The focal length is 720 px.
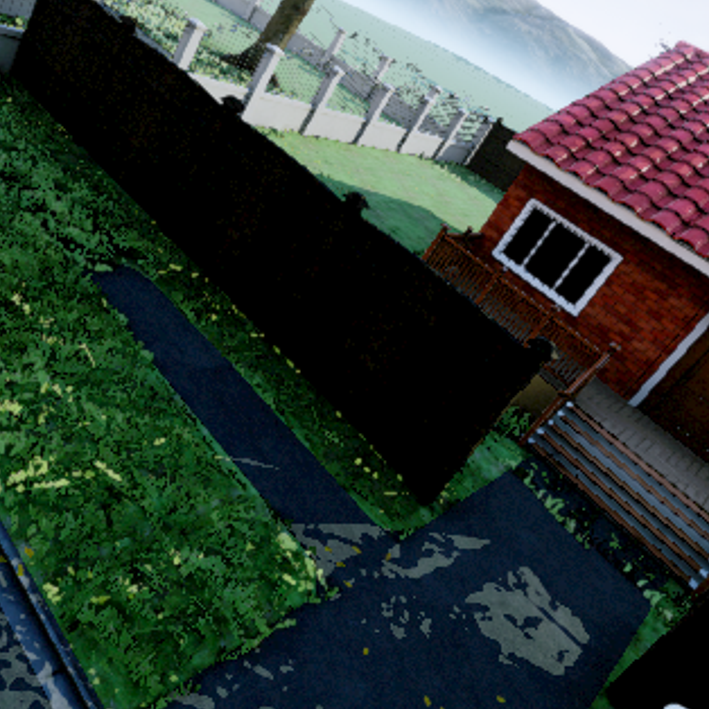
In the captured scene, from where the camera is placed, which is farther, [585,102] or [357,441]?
[585,102]

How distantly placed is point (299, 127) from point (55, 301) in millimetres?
15287

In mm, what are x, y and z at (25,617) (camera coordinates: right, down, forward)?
(-2607, 2040, 5719)

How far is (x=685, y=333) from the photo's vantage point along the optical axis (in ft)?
45.7

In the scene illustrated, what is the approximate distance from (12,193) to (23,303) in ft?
9.17

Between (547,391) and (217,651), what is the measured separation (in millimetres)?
8282

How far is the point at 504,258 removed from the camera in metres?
15.4

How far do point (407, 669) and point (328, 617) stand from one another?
0.85 meters

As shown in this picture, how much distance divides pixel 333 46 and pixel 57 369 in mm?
31883

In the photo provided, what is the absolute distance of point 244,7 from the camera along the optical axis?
3803 centimetres

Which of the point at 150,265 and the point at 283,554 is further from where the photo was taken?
the point at 150,265

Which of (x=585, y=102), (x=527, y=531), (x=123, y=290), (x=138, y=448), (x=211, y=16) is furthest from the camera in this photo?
(x=211, y=16)

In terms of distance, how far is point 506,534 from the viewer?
10.2 metres

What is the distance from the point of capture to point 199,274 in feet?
37.0

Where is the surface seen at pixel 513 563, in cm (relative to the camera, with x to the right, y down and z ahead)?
(182, 243, 982)

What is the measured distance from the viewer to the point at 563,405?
503 inches

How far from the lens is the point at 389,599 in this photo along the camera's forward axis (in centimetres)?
813

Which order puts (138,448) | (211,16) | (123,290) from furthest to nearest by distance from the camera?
(211,16)
(123,290)
(138,448)

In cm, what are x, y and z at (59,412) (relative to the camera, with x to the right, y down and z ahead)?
(-314, 60, 743)

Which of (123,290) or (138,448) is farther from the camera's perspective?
(123,290)

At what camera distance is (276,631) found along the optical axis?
22.9ft

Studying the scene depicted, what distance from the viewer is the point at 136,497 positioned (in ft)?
23.4

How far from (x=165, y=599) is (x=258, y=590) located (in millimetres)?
988
